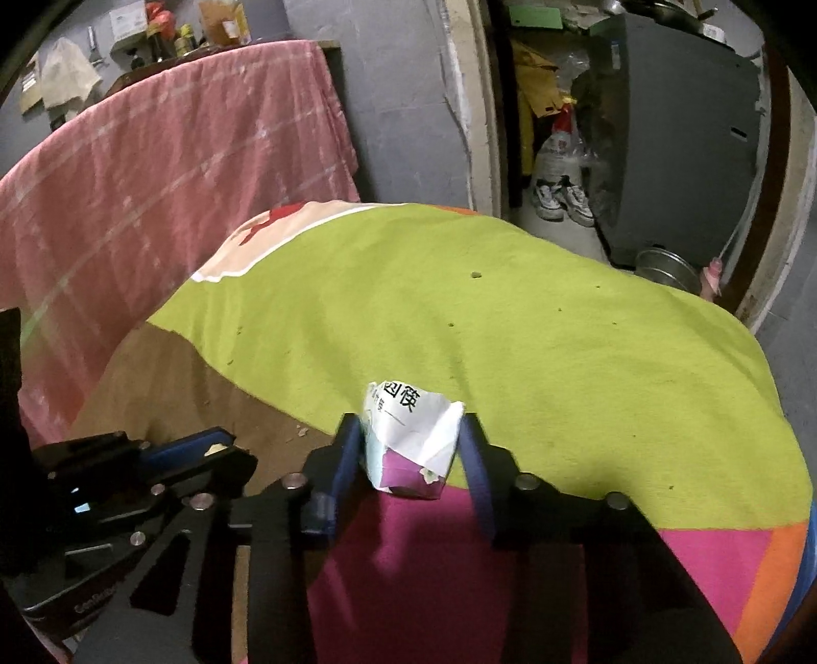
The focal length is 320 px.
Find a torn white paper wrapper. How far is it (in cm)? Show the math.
Location: (414, 440)
Endpoints: (365, 432), (456, 451)
Size in pixels = √((456 - 365)² + (451 - 432)²) = 93 px
Physical size ≈ 3.3 cm
Distance from the camera = focal length × physical size / size in pixels = 320 × 3.3 / 93 = 11.4 cm
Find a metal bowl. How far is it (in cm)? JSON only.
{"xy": [664, 266], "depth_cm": 64.9}
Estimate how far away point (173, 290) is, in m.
0.280
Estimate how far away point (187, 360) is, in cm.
17.5
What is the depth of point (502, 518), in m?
0.063
